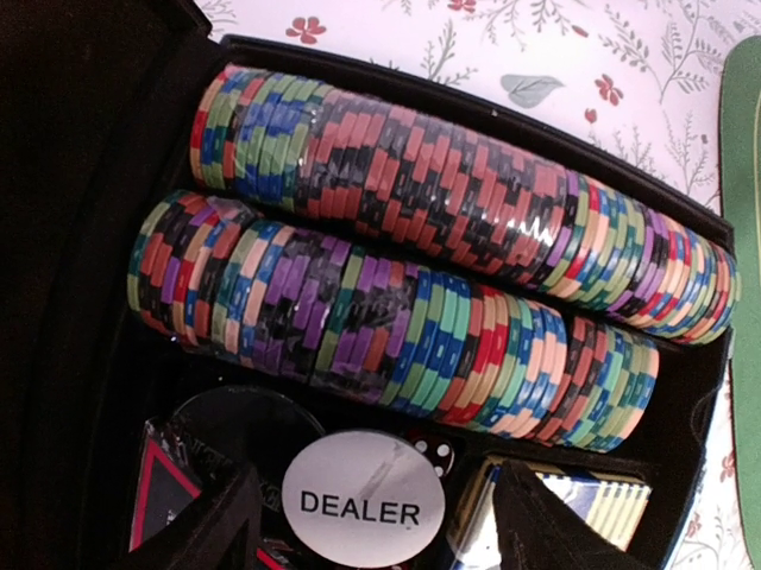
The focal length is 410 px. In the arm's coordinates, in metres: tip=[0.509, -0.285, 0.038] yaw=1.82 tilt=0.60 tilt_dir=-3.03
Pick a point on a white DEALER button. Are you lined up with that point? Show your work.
White DEALER button: pixel (363, 495)
Going straight down, the gripper lands at: (376, 476)
Gap right in the picture ~ -0.003 m
Gap up in the picture ~ -0.005 m
Picture right, in the arm's axes = (cos(yaw), sin(yaw)) = (cos(1.82), sin(1.82)) = (-0.247, 0.969)
Picture up, in the arm's axes = (-sin(yaw), cos(yaw)) = (-0.969, -0.247)
Move = gap right * picture right + gap up * picture up = -0.003 * (-0.247, 0.969) + (-0.005) * (-0.969, -0.247) = (0.006, -0.002) m
Goal = tip + move = (0.509, -0.285) + (0.006, -0.002) = (0.515, -0.287) m
Length of the move = sqrt(0.006**2 + (-0.002)**2) = 0.006 m
Lined up (within 0.02 m)? 0.006 < 0.02, so yes
